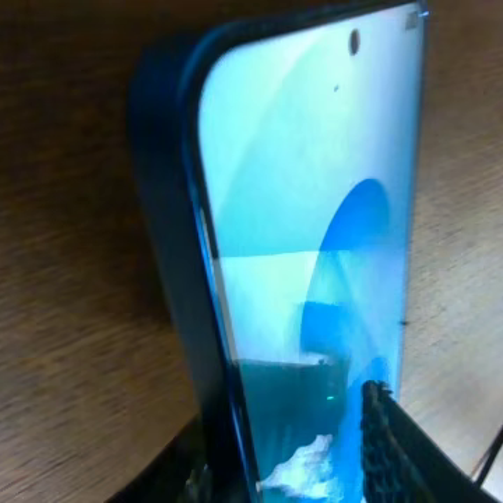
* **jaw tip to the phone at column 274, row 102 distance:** 6.2 centimetres.
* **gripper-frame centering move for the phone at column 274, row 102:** 0.4 centimetres to the left; 6.2 centimetres up.
